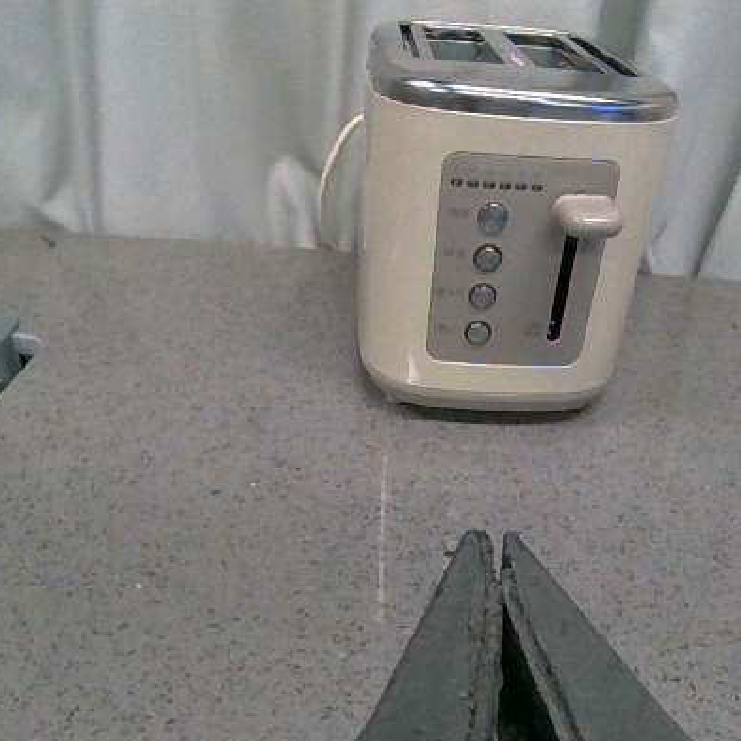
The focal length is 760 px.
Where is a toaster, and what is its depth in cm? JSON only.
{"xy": [517, 142], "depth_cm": 35.6}
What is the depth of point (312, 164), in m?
0.65
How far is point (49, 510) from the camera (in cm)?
36.5
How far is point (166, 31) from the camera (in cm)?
58.1
